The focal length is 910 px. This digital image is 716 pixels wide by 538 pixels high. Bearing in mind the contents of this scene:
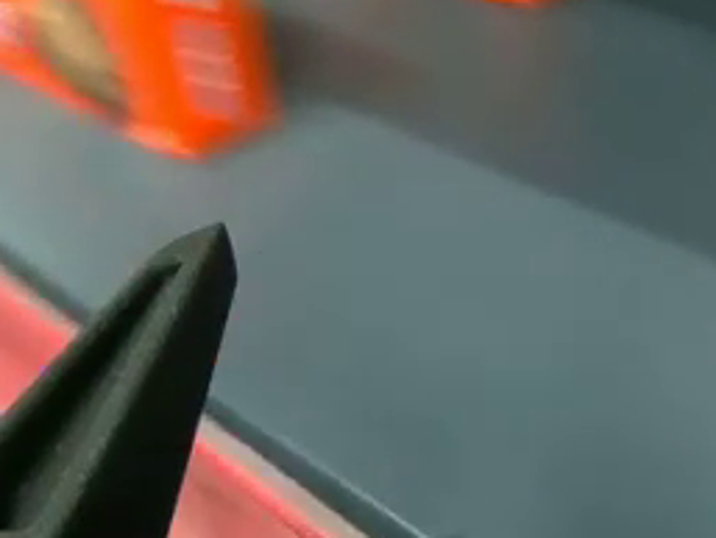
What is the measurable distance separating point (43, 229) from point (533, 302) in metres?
0.177

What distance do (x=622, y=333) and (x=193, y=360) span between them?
0.652ft

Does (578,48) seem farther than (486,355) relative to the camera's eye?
Yes

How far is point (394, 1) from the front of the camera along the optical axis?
459 millimetres

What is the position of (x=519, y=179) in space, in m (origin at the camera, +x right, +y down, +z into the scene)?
(0.062, -0.034, 0.347)

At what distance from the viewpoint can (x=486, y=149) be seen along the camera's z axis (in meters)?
0.362

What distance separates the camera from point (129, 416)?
3.71 inches

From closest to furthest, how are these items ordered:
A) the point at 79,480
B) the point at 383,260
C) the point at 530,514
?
1. the point at 79,480
2. the point at 530,514
3. the point at 383,260

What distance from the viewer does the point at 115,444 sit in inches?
3.60

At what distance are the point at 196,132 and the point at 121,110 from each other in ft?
0.107

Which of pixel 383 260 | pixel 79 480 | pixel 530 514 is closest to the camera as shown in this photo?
pixel 79 480

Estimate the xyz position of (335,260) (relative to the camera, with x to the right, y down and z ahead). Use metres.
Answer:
(-0.006, -0.003, 0.322)

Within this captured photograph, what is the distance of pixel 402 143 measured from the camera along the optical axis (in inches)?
14.54

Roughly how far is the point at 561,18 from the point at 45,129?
0.234 m

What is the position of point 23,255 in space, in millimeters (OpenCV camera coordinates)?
(-113, -4, 343)

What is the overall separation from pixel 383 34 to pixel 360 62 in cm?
2.7

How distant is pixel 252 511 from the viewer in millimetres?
277

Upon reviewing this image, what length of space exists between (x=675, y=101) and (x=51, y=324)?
0.259 meters

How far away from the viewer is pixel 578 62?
0.407 meters

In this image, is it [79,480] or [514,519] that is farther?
[514,519]

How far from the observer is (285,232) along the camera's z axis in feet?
1.096

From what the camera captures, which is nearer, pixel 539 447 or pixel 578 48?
pixel 539 447

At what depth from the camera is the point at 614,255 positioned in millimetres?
311
